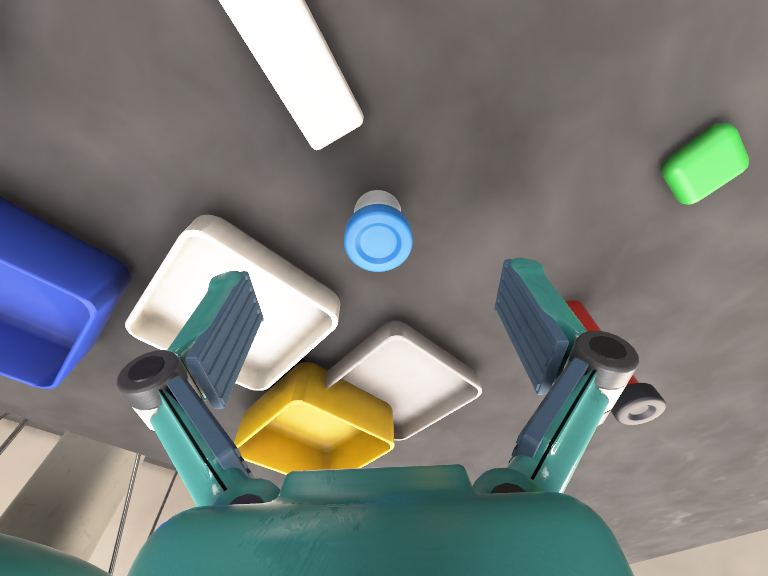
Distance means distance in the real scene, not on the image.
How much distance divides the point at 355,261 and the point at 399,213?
29 mm

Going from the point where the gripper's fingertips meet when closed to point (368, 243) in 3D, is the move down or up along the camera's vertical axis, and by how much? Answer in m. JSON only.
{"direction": "up", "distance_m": 0.020}

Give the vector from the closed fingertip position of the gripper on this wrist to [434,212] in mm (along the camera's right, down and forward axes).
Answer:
(29, -40, 42)

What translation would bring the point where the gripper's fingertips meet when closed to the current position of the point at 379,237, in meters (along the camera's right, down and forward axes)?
(0.001, -0.023, 0.013)

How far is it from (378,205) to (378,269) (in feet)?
0.096

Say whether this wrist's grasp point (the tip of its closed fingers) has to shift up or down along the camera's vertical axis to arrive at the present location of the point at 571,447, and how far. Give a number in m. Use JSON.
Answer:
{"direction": "down", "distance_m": 0.036}

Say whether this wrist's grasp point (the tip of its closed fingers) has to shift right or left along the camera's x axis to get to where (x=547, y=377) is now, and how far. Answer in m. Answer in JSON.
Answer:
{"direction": "right", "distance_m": 0.052}

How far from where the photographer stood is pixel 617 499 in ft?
1.324

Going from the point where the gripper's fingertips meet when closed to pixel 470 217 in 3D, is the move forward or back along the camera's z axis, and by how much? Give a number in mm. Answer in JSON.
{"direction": "forward", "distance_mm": 44}

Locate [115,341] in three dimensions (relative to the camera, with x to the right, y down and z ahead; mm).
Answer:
(-180, 36, 228)

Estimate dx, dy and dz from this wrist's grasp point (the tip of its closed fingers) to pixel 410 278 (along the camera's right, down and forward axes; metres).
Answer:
(0.018, -0.006, 0.067)

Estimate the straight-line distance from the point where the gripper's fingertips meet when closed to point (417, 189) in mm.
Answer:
63

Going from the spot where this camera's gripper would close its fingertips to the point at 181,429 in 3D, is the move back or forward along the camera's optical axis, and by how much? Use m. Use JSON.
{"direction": "back", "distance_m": 0.058}

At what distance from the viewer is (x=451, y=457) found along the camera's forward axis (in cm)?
33.4

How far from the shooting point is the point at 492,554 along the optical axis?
0.045 meters

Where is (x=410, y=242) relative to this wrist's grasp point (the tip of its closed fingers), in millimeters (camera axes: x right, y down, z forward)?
(14, -20, 13)

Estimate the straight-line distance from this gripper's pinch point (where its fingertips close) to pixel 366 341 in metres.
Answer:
0.093

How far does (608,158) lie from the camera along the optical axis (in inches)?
6.44

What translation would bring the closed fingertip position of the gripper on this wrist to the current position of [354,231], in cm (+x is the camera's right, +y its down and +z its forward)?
(-1.0, -2.5, 0.9)

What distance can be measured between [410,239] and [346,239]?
0.091ft
